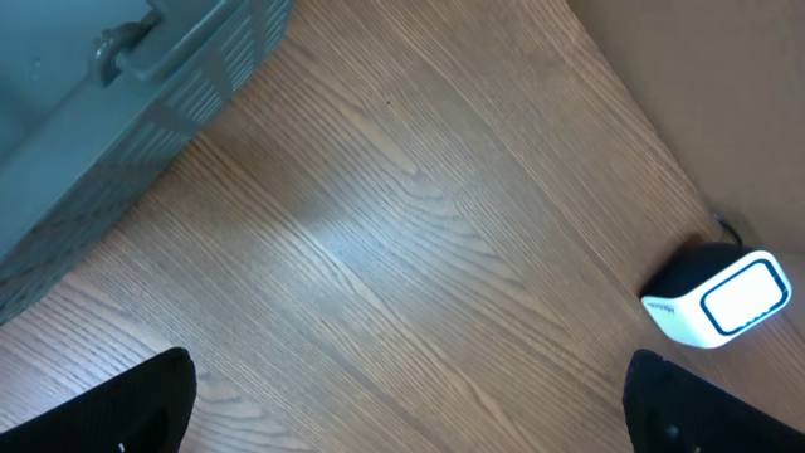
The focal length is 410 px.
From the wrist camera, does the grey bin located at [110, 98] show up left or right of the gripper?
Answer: left
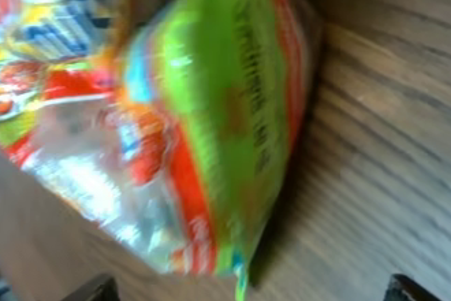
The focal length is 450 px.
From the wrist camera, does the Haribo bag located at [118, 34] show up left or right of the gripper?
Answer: left
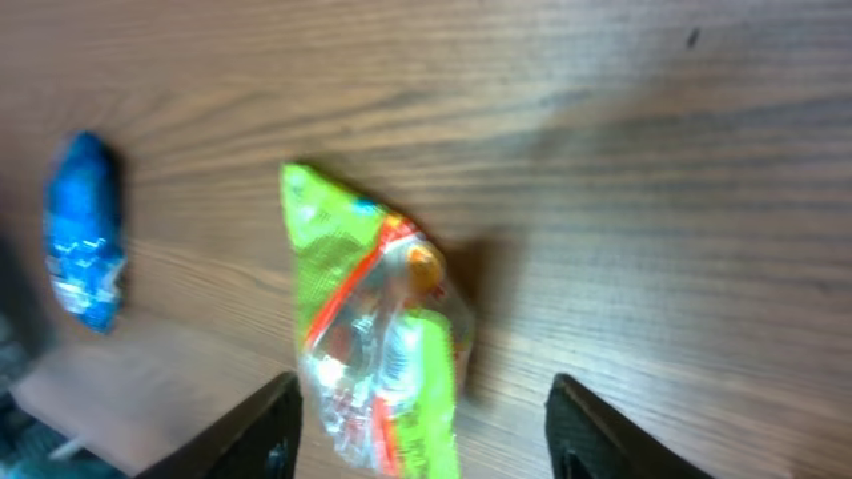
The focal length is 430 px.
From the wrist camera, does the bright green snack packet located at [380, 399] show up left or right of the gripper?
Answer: left
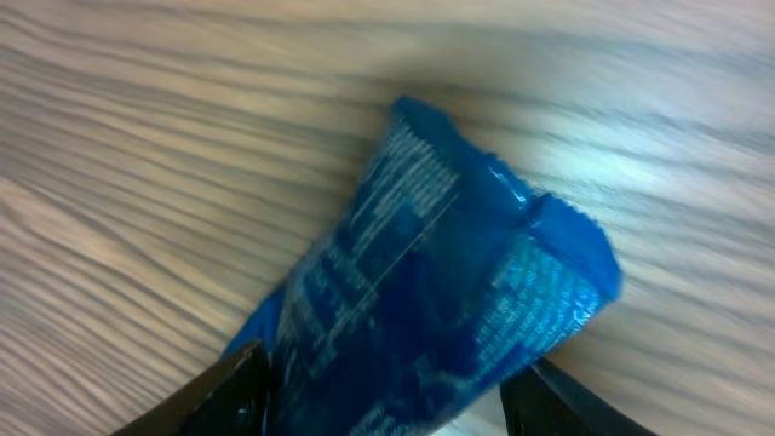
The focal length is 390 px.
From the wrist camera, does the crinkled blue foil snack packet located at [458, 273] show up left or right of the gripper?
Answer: right
